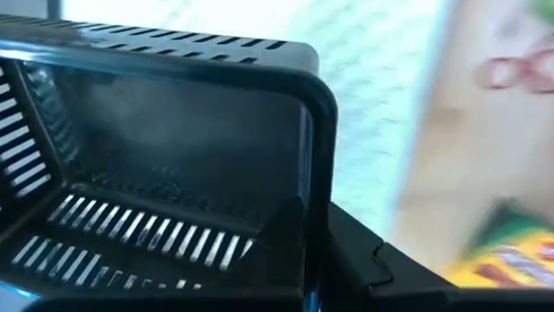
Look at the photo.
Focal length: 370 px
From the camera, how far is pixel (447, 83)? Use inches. 11.2 in
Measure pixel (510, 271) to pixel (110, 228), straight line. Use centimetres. 30.6 cm
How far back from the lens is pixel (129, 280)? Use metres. 0.158 m
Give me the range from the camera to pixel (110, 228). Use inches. 7.1 in
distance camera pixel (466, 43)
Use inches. 10.7 in
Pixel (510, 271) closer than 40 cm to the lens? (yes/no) Yes
